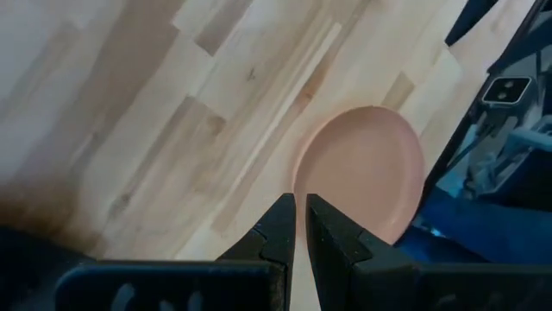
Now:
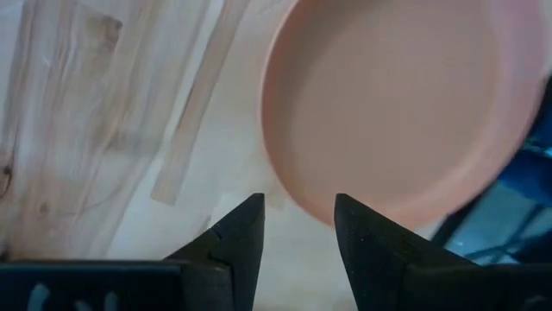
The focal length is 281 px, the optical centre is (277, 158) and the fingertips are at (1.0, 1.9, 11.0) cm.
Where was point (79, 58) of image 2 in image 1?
[198, 137]
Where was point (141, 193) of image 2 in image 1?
[206, 223]
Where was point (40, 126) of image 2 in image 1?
[158, 173]
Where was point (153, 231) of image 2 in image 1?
[204, 252]
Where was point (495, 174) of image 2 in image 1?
[408, 225]
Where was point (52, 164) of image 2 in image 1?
[156, 197]
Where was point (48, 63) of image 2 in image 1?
[178, 139]
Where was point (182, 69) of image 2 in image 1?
[252, 149]
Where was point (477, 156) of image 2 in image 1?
[399, 213]
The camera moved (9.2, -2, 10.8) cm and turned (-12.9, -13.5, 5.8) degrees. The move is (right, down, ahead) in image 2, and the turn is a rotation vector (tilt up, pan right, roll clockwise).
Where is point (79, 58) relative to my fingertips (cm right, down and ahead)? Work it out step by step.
Same point in image 1: (198, 137)
Lens distortion: small
Without the rotation = (198, 137) rotated by (12.9, 13.5, -5.8) degrees = (260, 78)
Disparity in x = 260 - 79 = 181 px
Pixels from centre = 260 - 277 = -17 px
Depth = (focal length · move right - pixels from centre · move ahead) / disparity = (281 · 9.2 - (-17) · 10.8) / 181 = (2585.2 - (-183.6)) / 181 = 2768.8 / 181 = 15.3 cm
Right of the camera ≈ -11.0 cm
Down from the camera ≈ -5.5 cm
From the fingertips = (right, down, depth) - fingertips = (-11.0, -5.5, 15.3) - (1.0, 1.9, 11.0) = (-12.0, -7.4, 4.3) cm
Would the fingertips close on that exact spot? no
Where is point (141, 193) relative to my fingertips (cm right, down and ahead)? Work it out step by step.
Same point in image 1: (206, 223)
Lens distortion: small
Without the rotation = (206, 223) rotated by (12.9, 13.5, -5.8) degrees = (278, 161)
Disparity in x = 278 - 141 = 137 px
Pixels from centre = 278 - 277 = 1 px
Depth = (focal length · move right - pixels from centre · move ahead) / disparity = (281 · 9.2 - 1 · 10.8) / 137 = (2585.2 - 10.8) / 137 = 2574.4 / 137 = 18.8 cm
Right of the camera = (x - centre x) · depth / focal length = (141 - 277) · 18.8 / 281 = -9.1 cm
Down from the camera = (y - centre y) · depth / focal length = (193 - 158) · 18.8 / 281 = 2.3 cm
From the fingertips = (right, down, depth) - fingertips = (-9.1, 2.3, 18.8) - (1.0, 1.9, 11.0) = (-10.1, 0.4, 7.8) cm
Would the fingertips close on that exact spot? no
